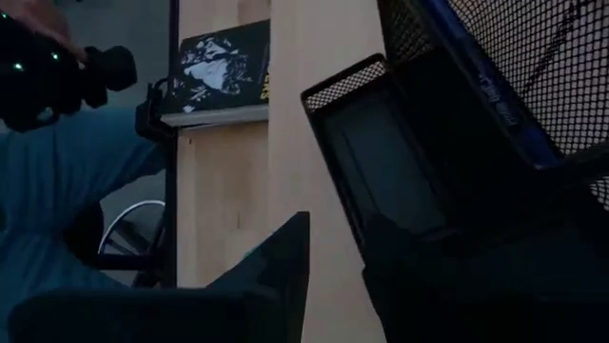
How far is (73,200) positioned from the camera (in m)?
0.588

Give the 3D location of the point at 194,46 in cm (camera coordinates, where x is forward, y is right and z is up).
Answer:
(45.8, -16.8, 18.9)

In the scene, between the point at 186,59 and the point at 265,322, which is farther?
the point at 186,59

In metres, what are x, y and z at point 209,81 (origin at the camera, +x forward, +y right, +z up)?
(0.425, -0.134, 0.126)

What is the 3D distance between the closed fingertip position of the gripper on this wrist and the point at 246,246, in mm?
284

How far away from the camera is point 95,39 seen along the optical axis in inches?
73.73

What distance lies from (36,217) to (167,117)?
0.342m

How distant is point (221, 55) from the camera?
0.431m

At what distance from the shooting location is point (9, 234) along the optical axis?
20.23 inches

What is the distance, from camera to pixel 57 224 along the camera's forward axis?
22.64 inches

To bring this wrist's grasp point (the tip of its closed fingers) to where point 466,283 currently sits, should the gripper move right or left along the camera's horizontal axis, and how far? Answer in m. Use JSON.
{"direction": "right", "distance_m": 0.021}

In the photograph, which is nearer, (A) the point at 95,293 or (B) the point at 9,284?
(A) the point at 95,293

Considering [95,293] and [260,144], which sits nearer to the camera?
[95,293]

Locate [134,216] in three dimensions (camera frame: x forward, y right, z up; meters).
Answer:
(1.152, -0.646, -0.164)

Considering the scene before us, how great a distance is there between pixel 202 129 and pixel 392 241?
418mm

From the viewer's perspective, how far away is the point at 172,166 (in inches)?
17.81

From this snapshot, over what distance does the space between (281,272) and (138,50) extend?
1.987 metres

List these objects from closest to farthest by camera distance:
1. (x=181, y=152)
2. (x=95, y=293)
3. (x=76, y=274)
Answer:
1. (x=95, y=293)
2. (x=181, y=152)
3. (x=76, y=274)

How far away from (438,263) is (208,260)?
1.187ft

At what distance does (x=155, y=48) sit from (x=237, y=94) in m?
1.540

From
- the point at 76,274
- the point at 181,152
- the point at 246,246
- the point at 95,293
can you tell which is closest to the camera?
the point at 95,293

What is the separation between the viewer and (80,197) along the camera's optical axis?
595 mm

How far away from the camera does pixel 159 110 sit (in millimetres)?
444

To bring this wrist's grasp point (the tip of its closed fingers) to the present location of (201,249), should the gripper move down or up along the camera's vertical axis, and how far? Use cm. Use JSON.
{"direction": "down", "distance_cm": 7.9}

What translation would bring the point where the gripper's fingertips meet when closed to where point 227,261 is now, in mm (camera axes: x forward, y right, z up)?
(266, -107, -89)

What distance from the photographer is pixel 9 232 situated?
1.689 feet

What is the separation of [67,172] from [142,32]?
147.2 cm
